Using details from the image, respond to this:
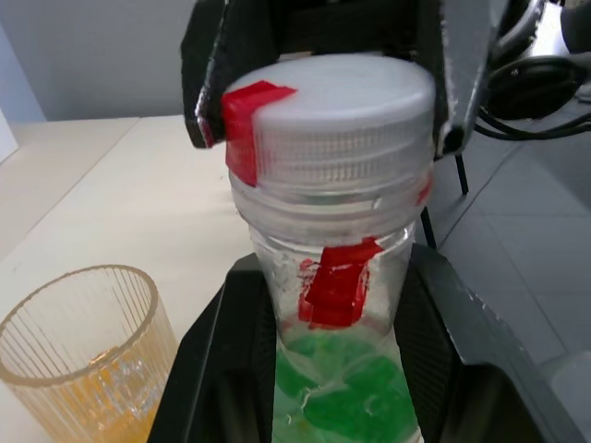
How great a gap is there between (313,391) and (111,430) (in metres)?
0.131

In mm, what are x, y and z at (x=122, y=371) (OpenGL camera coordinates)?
(-73, -64, -153)

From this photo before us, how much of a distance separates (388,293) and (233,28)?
58mm

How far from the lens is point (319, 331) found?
0.237 feet

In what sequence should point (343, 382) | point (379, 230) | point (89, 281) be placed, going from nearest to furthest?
point (379, 230) < point (343, 382) < point (89, 281)

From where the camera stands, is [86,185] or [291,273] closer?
[291,273]

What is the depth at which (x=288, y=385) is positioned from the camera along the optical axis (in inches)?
3.58

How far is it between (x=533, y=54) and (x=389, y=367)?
228 mm

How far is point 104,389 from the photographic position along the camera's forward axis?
15.2 centimetres

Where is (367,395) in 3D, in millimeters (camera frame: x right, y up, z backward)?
(18, -43, -89)

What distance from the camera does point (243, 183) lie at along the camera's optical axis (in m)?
0.058

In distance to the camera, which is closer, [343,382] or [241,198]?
[241,198]

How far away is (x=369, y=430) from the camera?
0.092 meters

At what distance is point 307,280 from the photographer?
0.210ft

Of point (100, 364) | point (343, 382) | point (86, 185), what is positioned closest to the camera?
point (343, 382)

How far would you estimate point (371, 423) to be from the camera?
0.092m

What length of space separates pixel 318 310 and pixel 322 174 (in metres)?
0.027

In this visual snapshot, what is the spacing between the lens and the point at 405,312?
7.4cm

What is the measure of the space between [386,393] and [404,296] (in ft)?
0.100

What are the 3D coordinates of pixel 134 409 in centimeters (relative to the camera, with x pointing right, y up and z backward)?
(-7.4, -8.7, -16.7)

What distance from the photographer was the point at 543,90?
0.227 meters

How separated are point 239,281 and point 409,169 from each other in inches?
1.49

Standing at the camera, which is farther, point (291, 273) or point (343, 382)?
point (343, 382)
